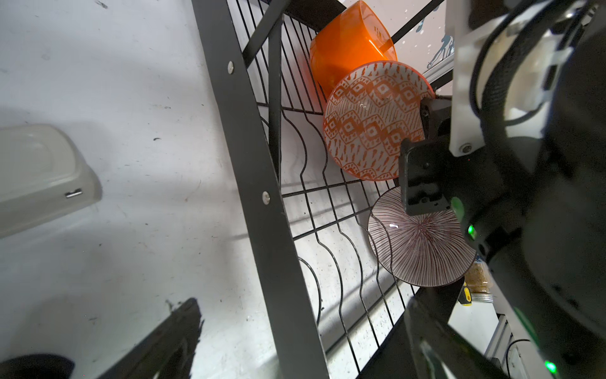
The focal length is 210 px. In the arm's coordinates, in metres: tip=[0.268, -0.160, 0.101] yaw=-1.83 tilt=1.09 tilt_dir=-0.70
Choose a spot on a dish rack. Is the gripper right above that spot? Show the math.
Dish rack: pixel (259, 170)
Where the gripper would land: (221, 304)
Gap right in the picture ≈ -0.011 m, ignoring height (the point only appears right of the landing spot because of the viewpoint)
Gap up in the picture ≈ 0.075 m
Picture right, in the arm's axes = (cos(yaw), sin(yaw)) = (cos(-1.83), sin(-1.83)) = (-0.256, -0.967)
Picture up, in the arm's axes = (-sin(yaw), cos(yaw)) = (0.967, -0.256)
Move = gap right · picture right + gap up · picture up = -0.011 · (-0.256, -0.967) + 0.075 · (0.967, -0.256) = (0.075, -0.009) m
Goal = tip + move = (0.268, -0.160) + (0.075, -0.009) = (0.343, -0.169) m
Length of the move = √(0.075² + (-0.009)²) = 0.076 m
Lined up (within 0.02 m)? 0.076 ≥ 0.02, so no
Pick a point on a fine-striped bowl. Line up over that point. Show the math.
Fine-striped bowl: pixel (419, 249)
Where the gripper would land: (221, 304)
Gap right in the picture ≈ 0.237 m
Gap up in the picture ≈ 0.057 m
Picture right, in the arm's axes = (cos(yaw), sin(yaw)) = (cos(-1.83), sin(-1.83)) = (-0.256, -0.967)
Picture up, in the arm's axes = (-sin(yaw), cos(yaw)) = (0.967, -0.256)
Move = gap right · picture right + gap up · picture up = 0.237 · (-0.256, -0.967) + 0.057 · (0.967, -0.256) = (-0.006, -0.244) m
Goal = tip + move = (0.268, -0.160) + (-0.006, -0.244) = (0.262, -0.404) m
Length of the move = √((-0.006)² + (-0.244)²) = 0.244 m
Lined up before moving (within 0.02 m)? 0.244 ≥ 0.02, so no
